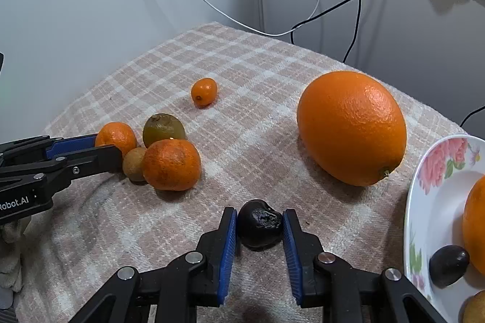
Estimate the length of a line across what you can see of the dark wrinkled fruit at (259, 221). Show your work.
Real size ≈ 2.8 cm
Endpoints: (259, 199), (259, 250)
Apparent size = 250 - 199 = 51 px
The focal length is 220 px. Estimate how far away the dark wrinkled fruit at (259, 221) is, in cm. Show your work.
Distance from the camera = focal length · real size / apparent size = 220 · 2.8 / 51 = 12.1 cm
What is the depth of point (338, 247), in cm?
11.6
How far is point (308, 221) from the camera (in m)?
0.13
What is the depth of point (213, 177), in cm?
15.1
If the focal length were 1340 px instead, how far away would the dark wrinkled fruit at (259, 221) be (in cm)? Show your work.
Distance from the camera = focal length · real size / apparent size = 1340 · 2.8 / 51 = 73.6 cm
